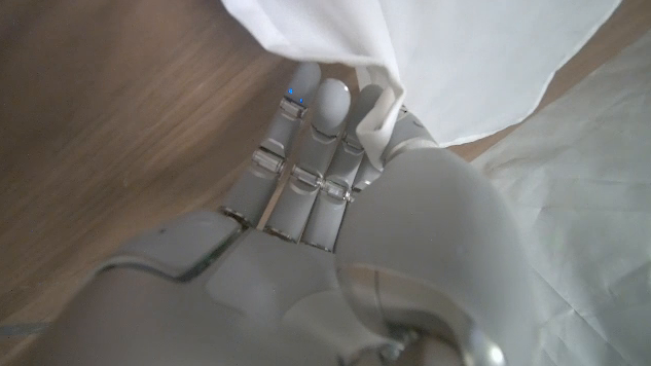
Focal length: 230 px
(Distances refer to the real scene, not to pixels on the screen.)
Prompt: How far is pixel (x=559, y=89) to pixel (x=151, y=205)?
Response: approx. 24.1 inches

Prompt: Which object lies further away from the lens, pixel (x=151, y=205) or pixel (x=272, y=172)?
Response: pixel (x=151, y=205)

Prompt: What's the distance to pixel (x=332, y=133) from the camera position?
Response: approx. 4.4 inches

